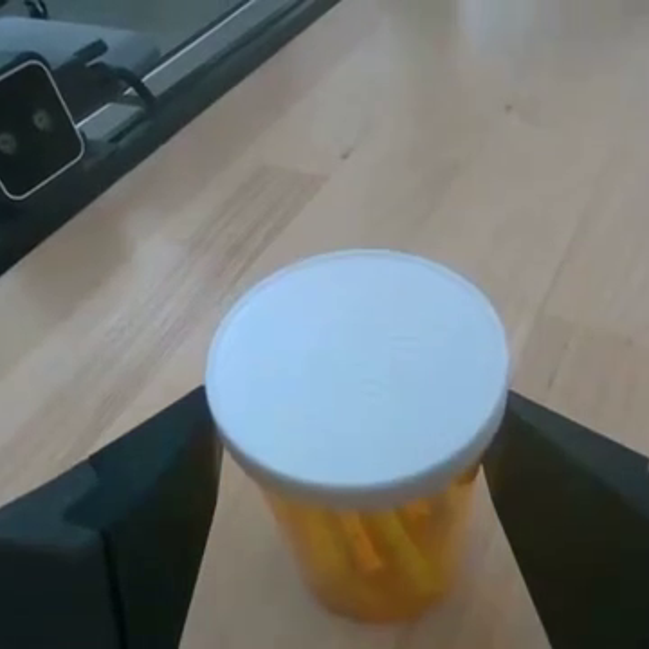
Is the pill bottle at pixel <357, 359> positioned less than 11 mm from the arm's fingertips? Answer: no
